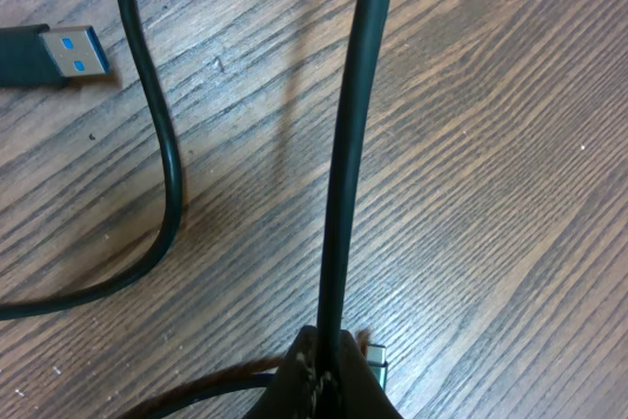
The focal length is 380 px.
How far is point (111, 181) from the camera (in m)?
0.13
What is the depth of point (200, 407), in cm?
14.4
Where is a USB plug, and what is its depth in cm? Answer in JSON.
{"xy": [22, 57], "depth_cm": 10.4}
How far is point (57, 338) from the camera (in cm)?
12.8
